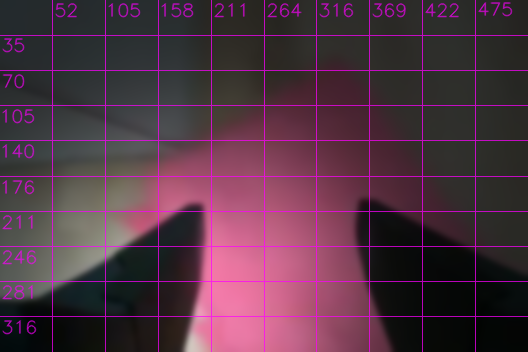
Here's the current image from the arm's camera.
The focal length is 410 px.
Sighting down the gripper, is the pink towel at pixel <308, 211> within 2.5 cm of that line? nope
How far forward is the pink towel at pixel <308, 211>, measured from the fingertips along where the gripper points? 11.3 cm
